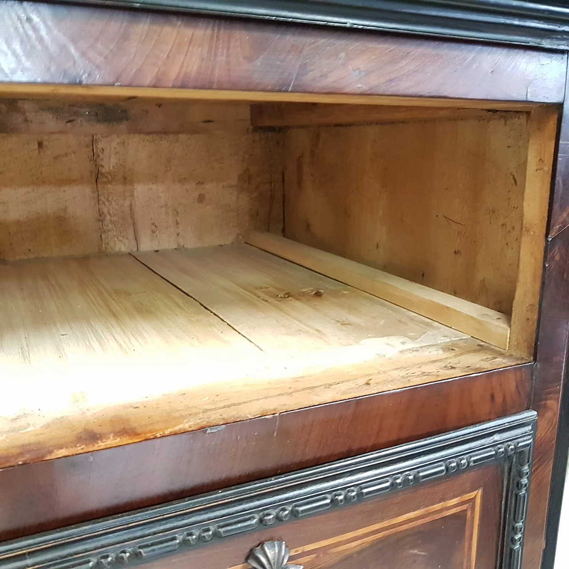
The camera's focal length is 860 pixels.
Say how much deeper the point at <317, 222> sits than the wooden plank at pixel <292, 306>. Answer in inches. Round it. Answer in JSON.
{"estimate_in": 9}
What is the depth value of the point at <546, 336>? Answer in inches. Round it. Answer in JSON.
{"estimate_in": 29}
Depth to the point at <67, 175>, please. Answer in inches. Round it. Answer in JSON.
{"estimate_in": 41}
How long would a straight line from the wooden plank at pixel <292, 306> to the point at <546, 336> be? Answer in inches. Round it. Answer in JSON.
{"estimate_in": 10}
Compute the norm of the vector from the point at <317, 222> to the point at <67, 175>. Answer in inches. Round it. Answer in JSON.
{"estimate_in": 12}
